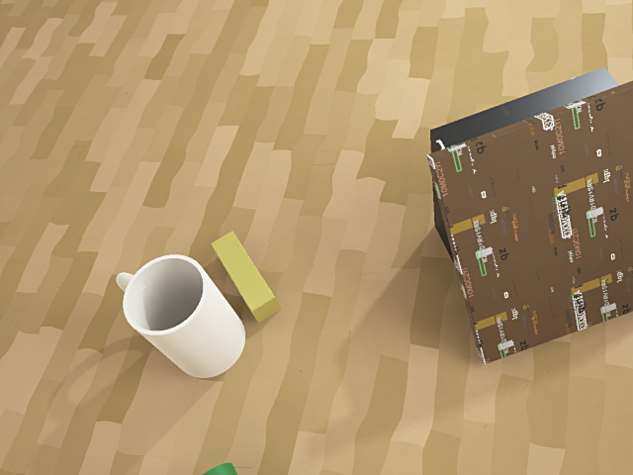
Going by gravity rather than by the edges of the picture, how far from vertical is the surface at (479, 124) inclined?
90 degrees
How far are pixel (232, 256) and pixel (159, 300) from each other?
77 millimetres
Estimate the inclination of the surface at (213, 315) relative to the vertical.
0 degrees
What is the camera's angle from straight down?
33 degrees
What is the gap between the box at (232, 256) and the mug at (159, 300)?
12 millimetres
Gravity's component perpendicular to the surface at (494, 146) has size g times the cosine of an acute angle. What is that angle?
57 degrees
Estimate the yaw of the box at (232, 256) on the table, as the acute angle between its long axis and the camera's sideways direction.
59 degrees
